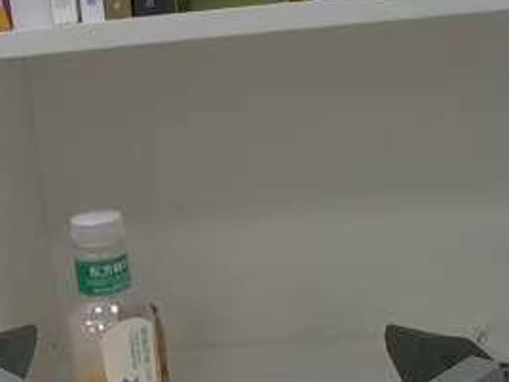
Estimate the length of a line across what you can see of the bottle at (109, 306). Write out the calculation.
Real size: about 4.0 cm
Edge pixels: (75, 305), (129, 307)
Apparent size = sqrt((129 - 75)^2 + (307 - 305)^2) = 54 px
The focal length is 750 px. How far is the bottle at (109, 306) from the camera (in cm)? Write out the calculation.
Distance = focal length * real size / apparent size = 750 * 4.0 / 54 = 55.6 cm
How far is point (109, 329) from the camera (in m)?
0.553
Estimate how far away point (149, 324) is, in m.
0.566
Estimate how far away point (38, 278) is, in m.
0.741
